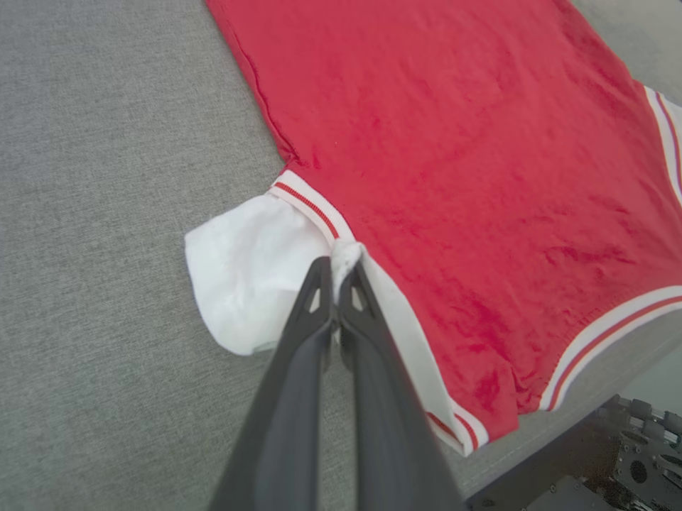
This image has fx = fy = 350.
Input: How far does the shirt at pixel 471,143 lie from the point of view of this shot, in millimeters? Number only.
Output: 229
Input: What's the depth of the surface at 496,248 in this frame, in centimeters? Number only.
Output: 20.9
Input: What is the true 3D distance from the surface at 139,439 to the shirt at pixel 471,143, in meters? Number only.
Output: 0.245
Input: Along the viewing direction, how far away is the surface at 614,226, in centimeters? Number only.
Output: 23.3
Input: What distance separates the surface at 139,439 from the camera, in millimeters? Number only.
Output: 144
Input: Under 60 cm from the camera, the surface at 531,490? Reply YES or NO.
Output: YES.
